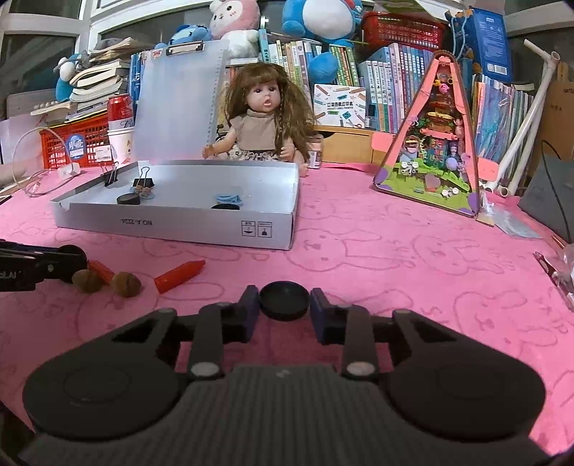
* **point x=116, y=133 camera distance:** 51.1 centimetres
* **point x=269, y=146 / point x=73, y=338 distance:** 46.9 centimetres
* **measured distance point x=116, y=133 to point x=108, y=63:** 22.0 centimetres
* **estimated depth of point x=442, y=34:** 47.0 centimetres
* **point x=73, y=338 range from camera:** 12.1 centimetres
